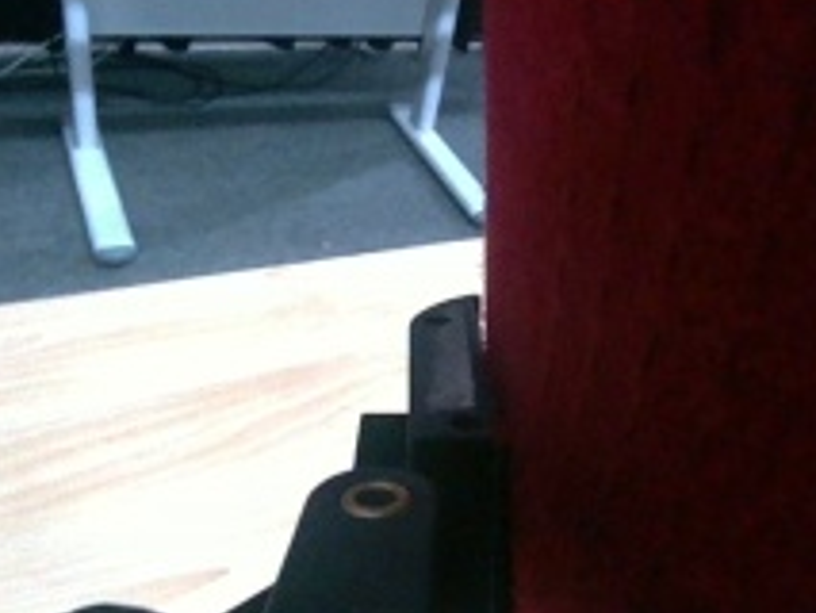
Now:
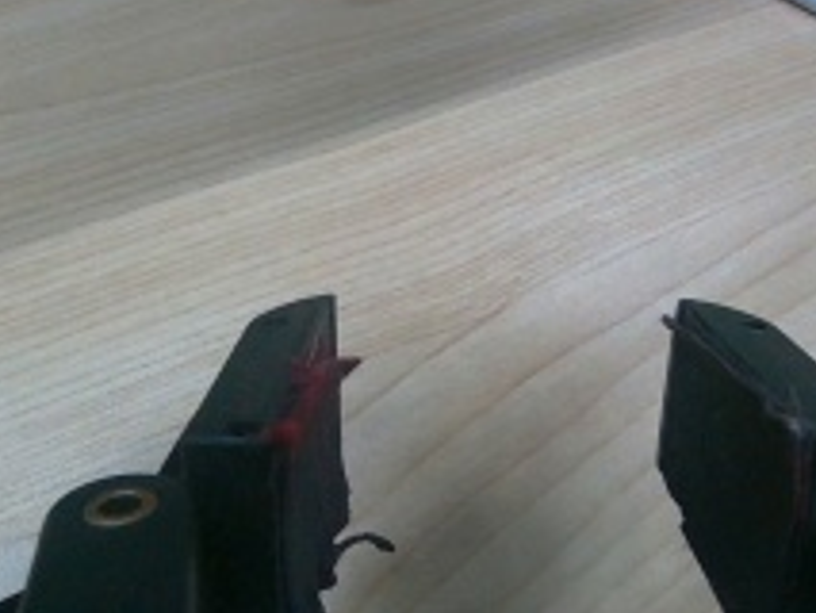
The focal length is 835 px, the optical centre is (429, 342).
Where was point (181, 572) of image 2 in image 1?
on the gripper
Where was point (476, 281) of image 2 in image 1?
out of view
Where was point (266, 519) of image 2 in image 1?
on the gripper
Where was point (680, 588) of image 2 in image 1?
out of view
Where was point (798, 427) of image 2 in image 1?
on the gripper
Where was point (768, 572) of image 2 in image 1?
on the gripper
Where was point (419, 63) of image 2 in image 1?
out of view
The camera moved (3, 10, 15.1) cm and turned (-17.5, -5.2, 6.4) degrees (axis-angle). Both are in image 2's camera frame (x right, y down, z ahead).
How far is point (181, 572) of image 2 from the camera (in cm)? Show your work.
In image 1: it moves with the camera, so can't triangulate
Depth by eye ≈ 6.2 cm
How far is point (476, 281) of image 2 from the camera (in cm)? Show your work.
In image 1: out of view, so can't triangulate
Depth by eye ≈ 15.4 cm
